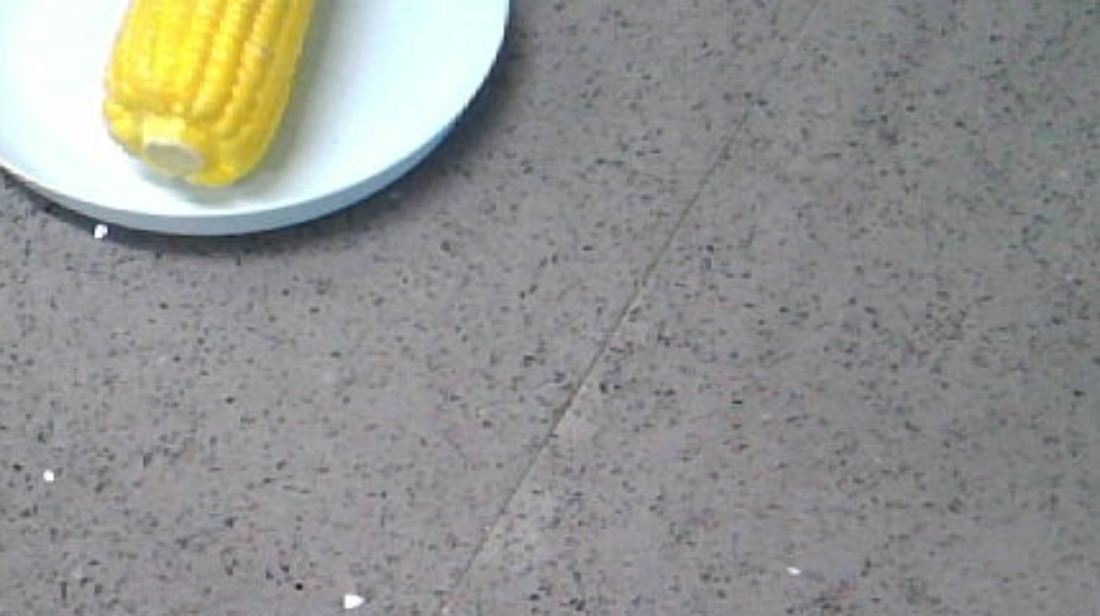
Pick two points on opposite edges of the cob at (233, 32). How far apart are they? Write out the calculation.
True size ≈ 4.9 cm
Opposite edges: (132, 5), (300, 50)
Size in the image = √((300 − 132)² + (50 − 5)²) = 174 px
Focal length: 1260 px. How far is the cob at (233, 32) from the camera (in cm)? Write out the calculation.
Depth = focal length × true size / size in the image = 1260 × 4.9 / 174 = 35.5 cm
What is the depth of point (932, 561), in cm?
32.8
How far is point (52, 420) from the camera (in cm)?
34.2
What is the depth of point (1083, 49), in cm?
41.8
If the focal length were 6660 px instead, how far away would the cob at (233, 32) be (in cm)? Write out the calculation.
Depth = focal length × true size / size in the image = 6660 × 4.9 / 174 = 187.6 cm
